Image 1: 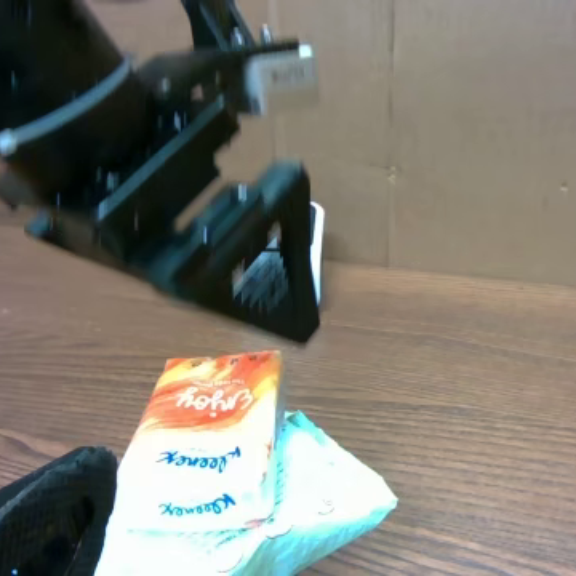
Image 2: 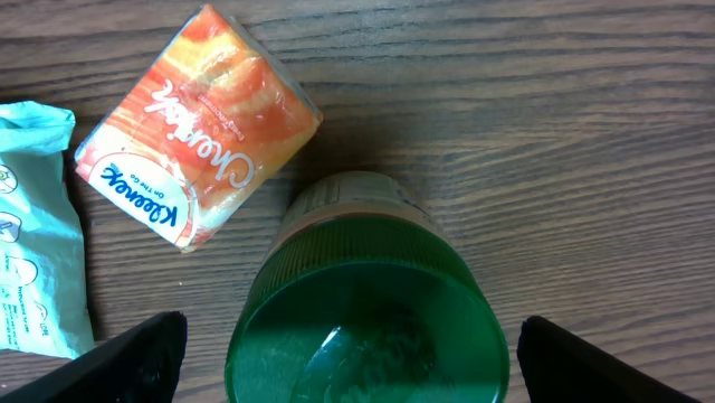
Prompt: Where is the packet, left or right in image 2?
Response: Left.

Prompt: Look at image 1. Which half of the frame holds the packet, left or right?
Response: Left.

